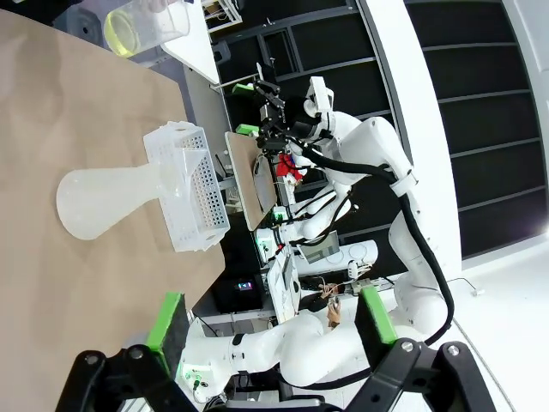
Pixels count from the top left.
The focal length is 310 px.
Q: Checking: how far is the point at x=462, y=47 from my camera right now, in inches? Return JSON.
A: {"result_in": 147.0}
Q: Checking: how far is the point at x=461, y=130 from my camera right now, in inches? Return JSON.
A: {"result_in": 158.2}
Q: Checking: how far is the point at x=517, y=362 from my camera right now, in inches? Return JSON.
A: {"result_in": 89.6}
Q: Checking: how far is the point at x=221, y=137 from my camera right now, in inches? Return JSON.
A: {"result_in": 172.1}
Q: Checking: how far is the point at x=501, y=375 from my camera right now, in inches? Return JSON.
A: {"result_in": 88.4}
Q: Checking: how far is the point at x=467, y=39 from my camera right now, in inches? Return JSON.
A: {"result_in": 145.2}
